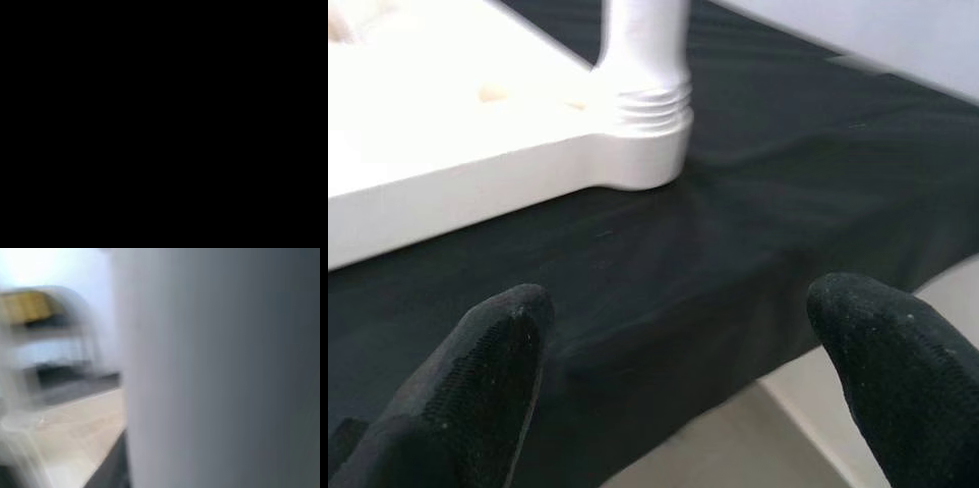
<question>How far does point (266, 312) lie from the point of view of this shot (centimetres)? No need to be exact. Answer in JSON.</question>
<answer>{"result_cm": 4}</answer>
<question>How far is the leg at (276, 384) from me, looking through this camera (centimetres)? No need to be exact. Answer in JSON.</question>
<answer>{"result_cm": 4}</answer>
<question>From where this photo was taken, how far away is point (149, 281) (centimetres)? No need to be exact. Answer in JSON.</question>
<answer>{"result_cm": 5}</answer>
<question>What's the z-distance of point (125, 486) from the camera (centimetres)? No need to be exact. Answer in JSON.</question>
<answer>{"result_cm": 6}</answer>
<question>Which is the far one, point (290, 254) or point (94, 486)? Answer in JSON.</question>
<answer>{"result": "point (94, 486)"}</answer>
<question>What distance separates point (299, 317) from the camera (centimetres)? No need to be exact. Answer in JSON.</question>
<answer>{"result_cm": 4}</answer>
<question>How far back from the lens is point (198, 389) (centimetres)? No need to be exact. Answer in JSON.</question>
<answer>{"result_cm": 5}</answer>
